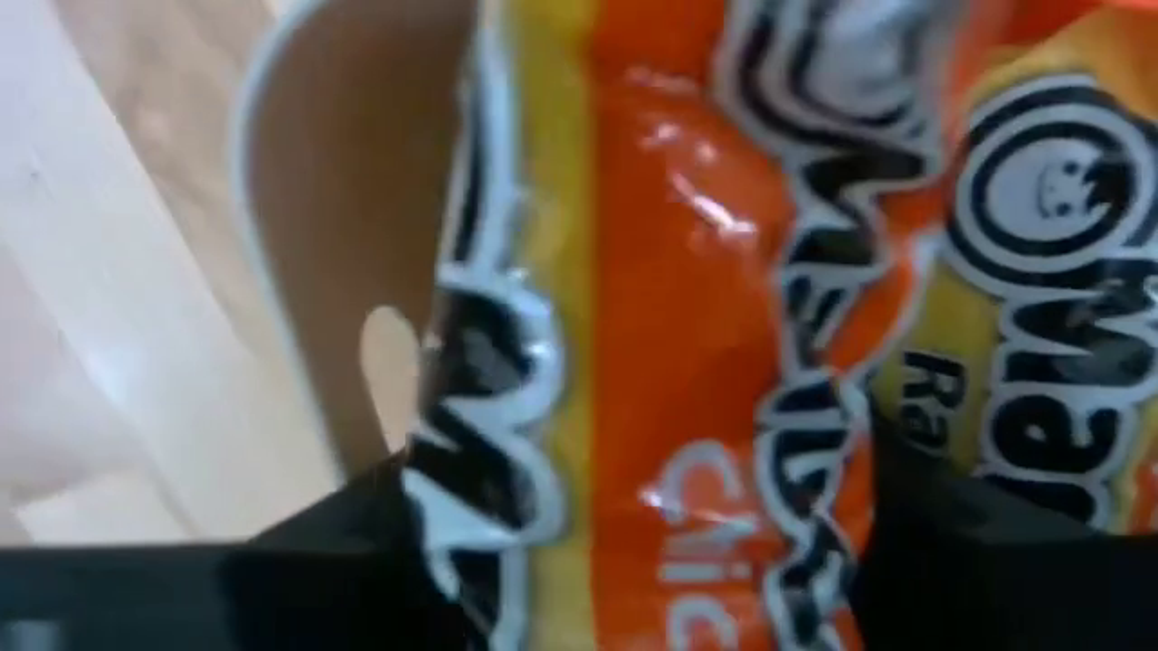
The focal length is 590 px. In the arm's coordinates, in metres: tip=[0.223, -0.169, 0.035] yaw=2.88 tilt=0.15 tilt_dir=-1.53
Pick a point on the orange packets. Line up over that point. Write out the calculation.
Orange packets: pixel (726, 272)
Going straight down, the gripper lands at: (637, 425)
Gap right in the image ≈ 0.005 m
Gap up in the image ≈ 0.035 m
Image right, in the arm's axes = (cos(yaw), sin(yaw)) = (cos(2.88), sin(2.88)) = (-0.966, 0.259)
Image up, in the arm's axes = (-sin(yaw), cos(yaw)) = (-0.259, -0.966)
Move = gap right · image right + gap up · image up = 0.005 · (-0.966, 0.259) + 0.035 · (-0.259, -0.966) = (-0.014, -0.033) m
Goal = tip + move = (0.223, -0.169) + (-0.014, -0.033) = (0.209, -0.202) m
Distance to move = √((-0.014)² + (-0.033)²) = 0.036 m
Lined up before moving (within 0.02 m)? 0.036 ≥ 0.02, so no
